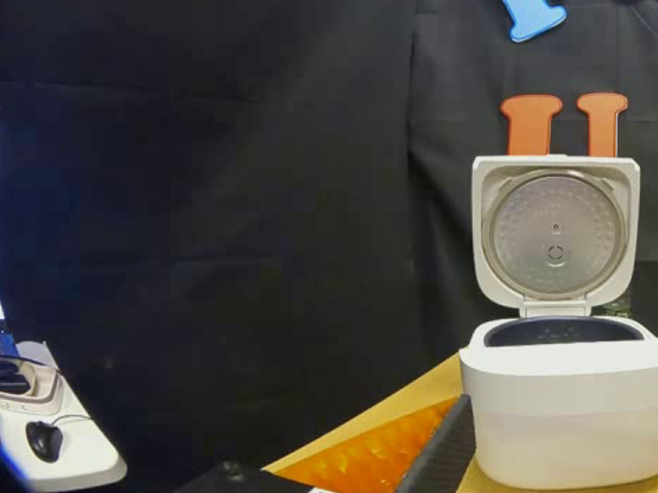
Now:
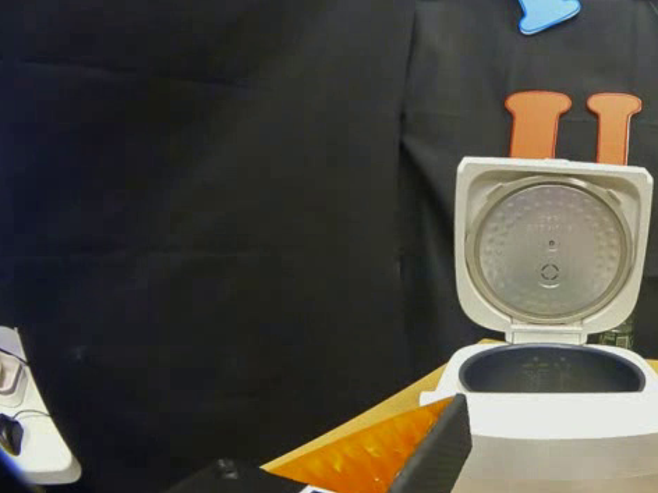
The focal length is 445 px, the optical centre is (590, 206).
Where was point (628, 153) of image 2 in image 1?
[617, 148]
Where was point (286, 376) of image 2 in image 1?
[311, 371]
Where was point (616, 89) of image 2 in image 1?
[603, 89]
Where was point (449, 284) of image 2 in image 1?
[462, 275]
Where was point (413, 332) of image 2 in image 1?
[427, 326]
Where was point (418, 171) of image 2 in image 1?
[425, 175]
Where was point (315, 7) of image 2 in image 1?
[319, 24]
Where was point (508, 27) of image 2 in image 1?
[499, 35]
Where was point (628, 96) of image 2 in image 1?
[614, 95]
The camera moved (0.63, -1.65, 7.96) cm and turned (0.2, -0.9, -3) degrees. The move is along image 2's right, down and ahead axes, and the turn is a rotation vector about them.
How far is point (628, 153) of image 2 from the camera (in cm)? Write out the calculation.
Same point in image 1: (617, 148)
Lens distortion: too large to triangulate
Depth ≈ 93.9 cm
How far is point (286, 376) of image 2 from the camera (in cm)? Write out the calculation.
Same point in image 1: (311, 371)
Lens distortion: too large to triangulate
Depth ≈ 66.6 cm
